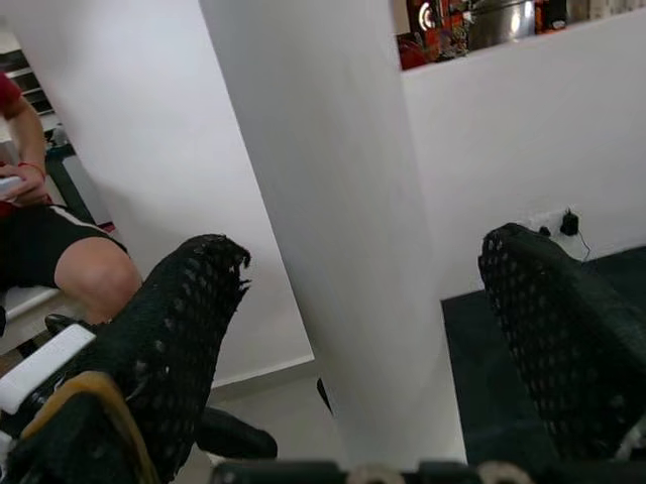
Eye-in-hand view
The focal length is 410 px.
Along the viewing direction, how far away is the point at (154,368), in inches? 2.5 in
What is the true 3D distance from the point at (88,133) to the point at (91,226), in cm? 20.8 cm
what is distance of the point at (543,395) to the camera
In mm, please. 74 mm
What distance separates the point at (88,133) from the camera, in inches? 35.6 in
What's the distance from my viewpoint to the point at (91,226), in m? 0.897 m
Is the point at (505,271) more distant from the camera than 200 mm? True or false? false
